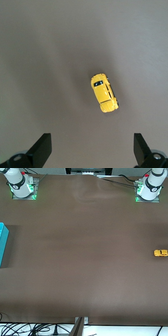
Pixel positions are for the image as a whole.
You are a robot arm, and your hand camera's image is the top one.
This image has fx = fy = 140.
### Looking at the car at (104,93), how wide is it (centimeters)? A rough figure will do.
5 centimeters

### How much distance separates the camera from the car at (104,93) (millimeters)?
347 millimeters

